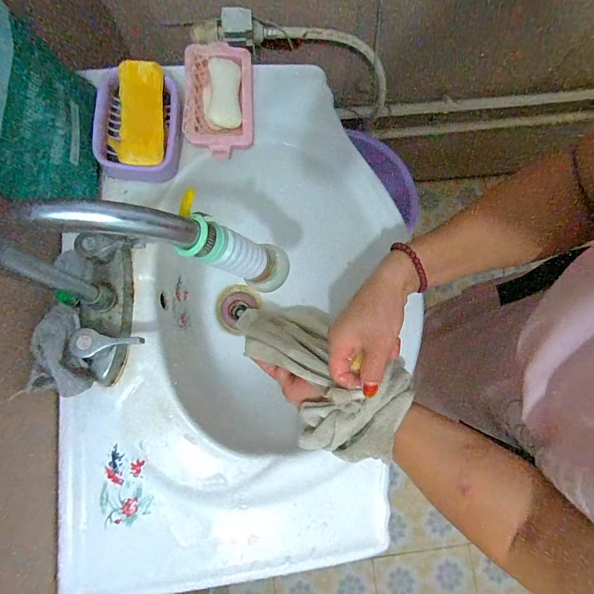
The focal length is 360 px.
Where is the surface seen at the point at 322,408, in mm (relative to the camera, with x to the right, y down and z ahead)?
(26, 115, 369)

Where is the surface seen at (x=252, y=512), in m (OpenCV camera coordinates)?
(-0.047, 0.228, 0.379)

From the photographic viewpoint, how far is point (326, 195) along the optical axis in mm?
493

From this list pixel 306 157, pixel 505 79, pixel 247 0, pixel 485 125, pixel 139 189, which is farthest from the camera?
pixel 485 125

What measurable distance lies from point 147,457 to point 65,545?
103mm

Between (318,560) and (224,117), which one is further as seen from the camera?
(224,117)

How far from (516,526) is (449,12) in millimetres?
731

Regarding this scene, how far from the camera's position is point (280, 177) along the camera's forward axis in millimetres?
501

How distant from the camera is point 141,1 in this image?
0.576m

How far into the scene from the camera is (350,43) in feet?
2.200

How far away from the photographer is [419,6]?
58.4 cm

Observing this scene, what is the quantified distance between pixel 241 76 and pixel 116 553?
552 mm

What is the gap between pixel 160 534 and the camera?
1.189 feet

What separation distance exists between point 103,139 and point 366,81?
0.585 metres

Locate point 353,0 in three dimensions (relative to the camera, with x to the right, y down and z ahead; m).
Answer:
(0.090, -0.473, 0.571)

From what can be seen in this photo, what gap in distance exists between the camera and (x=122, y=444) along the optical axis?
0.375 meters

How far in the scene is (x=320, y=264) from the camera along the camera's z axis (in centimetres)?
52.6

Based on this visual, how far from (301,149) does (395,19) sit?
1.164 ft

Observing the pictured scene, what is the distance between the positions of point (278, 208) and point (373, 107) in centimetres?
48.9

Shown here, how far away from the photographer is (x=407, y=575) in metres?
1.037

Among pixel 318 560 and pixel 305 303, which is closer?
pixel 318 560

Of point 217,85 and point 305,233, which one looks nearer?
point 217,85

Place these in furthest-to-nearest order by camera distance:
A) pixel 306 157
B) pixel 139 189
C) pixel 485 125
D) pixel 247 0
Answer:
pixel 485 125 > pixel 247 0 > pixel 306 157 > pixel 139 189
